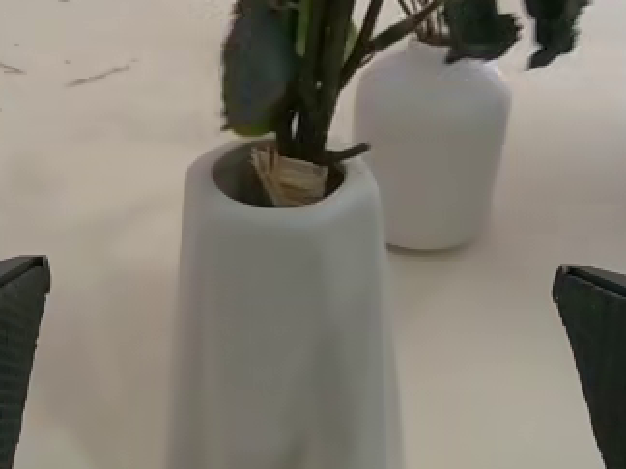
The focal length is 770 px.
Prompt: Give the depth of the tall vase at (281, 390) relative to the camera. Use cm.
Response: 17.8

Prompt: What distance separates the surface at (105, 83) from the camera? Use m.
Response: 0.544

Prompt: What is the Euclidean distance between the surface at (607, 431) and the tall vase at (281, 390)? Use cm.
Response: 9.4

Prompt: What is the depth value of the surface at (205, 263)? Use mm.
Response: 170

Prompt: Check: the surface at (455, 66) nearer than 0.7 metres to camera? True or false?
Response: True.

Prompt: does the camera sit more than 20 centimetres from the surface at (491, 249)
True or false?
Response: True.

